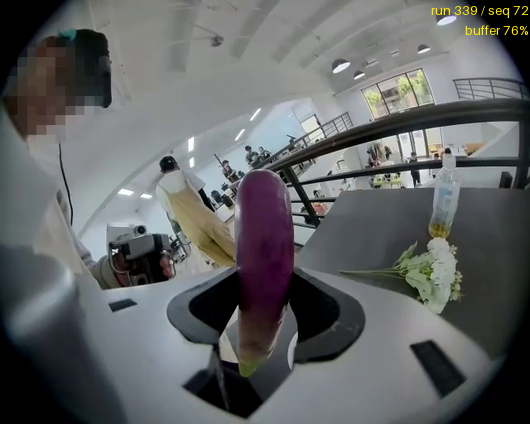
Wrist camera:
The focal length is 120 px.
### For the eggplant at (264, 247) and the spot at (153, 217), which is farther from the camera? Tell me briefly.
The spot at (153, 217) sits farther back.

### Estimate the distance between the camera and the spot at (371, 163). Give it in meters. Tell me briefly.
It's about 5.19 m away.

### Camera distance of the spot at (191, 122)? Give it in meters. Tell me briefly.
Looks like 1.76 m.

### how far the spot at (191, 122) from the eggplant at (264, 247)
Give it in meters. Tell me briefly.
~2.62 m

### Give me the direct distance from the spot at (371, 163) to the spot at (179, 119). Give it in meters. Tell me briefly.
Around 8.02 m.

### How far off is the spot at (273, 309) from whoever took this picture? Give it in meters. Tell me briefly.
Its depth is about 0.08 m.

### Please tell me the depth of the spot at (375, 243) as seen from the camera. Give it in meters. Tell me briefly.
Looks like 0.29 m.

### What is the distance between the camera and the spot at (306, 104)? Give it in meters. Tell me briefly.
Its depth is about 3.89 m.

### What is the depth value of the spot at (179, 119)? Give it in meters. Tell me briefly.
Maybe 1.63 m.

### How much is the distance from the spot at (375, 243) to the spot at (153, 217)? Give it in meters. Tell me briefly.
Roughly 7.30 m in a straight line.

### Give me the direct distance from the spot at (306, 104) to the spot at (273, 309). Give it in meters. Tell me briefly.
They're about 5.84 m apart.

